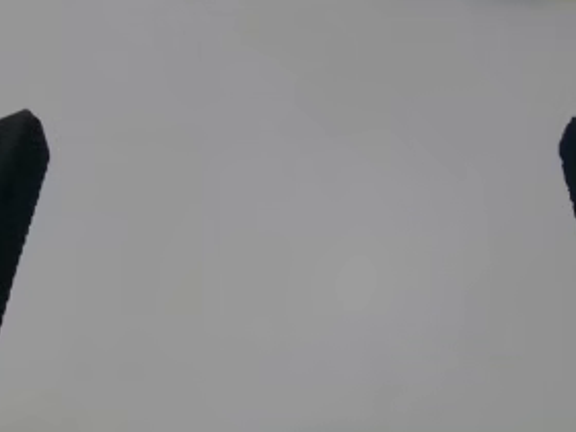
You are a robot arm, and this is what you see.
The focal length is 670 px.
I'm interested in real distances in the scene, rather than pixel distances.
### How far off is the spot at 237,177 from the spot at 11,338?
12.2 centimeters

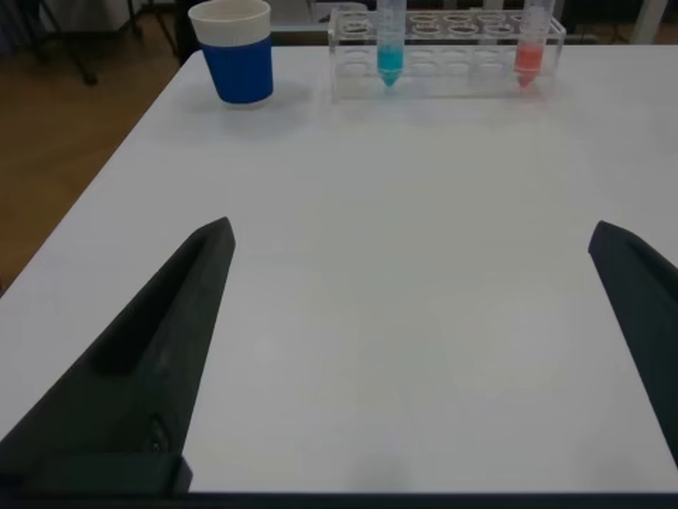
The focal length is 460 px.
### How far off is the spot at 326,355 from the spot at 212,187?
19.4 centimeters

